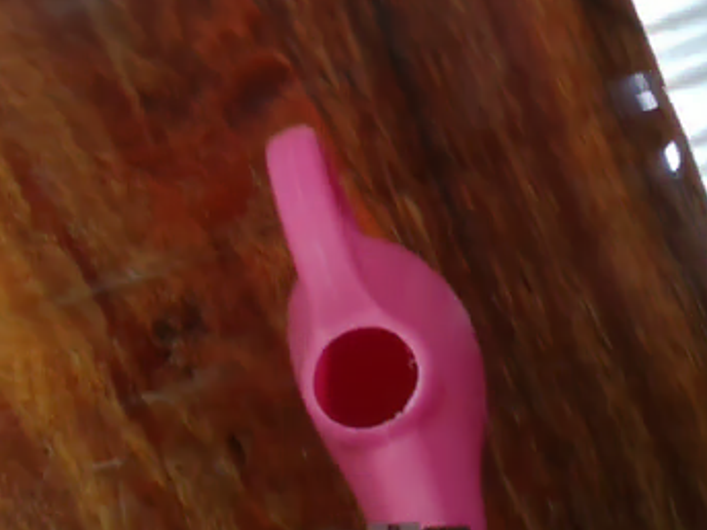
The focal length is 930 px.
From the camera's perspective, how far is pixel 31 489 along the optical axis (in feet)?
1.932

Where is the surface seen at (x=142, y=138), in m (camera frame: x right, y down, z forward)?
(-0.133, -0.080, 0.601)

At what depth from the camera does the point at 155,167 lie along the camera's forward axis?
59.9 centimetres

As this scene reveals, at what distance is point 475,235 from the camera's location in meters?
0.582

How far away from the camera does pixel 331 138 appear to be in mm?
593

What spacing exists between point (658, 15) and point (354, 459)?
1.269 feet

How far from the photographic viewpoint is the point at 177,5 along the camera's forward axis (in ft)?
1.993

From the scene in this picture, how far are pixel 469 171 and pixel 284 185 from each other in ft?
0.732

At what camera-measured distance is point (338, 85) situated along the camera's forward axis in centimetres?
59.5

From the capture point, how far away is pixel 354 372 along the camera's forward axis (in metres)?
0.362

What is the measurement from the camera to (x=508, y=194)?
0.582 metres

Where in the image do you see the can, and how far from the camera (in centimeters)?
(385,385), 36.6 centimeters

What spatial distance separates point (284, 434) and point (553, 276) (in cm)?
19.6

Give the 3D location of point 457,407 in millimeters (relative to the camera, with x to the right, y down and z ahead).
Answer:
(43, 60, 386)

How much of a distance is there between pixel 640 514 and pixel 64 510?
1.169ft
